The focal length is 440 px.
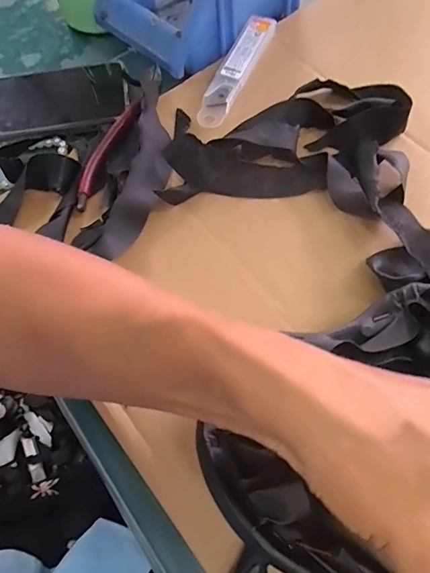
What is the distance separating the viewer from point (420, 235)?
10.95 inches

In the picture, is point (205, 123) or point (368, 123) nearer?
point (368, 123)

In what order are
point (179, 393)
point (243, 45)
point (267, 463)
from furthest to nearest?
point (243, 45) → point (267, 463) → point (179, 393)

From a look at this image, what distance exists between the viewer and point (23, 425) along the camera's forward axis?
98.1cm

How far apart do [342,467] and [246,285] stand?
174mm

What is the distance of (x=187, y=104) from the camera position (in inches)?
14.47

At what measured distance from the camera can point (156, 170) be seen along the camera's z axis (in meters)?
0.326

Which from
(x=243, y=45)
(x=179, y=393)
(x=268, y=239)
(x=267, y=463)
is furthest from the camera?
(x=243, y=45)

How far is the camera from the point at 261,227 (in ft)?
1.022

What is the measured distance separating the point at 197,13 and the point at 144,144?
0.393 feet

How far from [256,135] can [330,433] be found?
0.239 m

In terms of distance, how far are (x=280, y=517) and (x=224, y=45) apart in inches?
14.71

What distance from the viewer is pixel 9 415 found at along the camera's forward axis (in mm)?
977

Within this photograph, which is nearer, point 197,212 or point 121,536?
point 197,212

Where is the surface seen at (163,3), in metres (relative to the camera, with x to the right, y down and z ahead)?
(-0.053, -0.292, 0.451)

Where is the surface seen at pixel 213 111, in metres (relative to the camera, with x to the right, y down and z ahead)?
(-0.001, -0.144, 0.361)

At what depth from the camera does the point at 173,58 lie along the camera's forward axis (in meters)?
0.368

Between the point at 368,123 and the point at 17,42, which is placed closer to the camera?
the point at 368,123

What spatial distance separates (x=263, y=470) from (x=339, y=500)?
0.048 m

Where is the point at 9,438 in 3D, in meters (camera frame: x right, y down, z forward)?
(-0.458, 0.338, 0.972)

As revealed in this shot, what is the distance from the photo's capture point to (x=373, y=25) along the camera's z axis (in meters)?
0.413

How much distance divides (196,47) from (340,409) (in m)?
0.340

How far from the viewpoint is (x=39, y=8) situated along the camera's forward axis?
48.2 cm
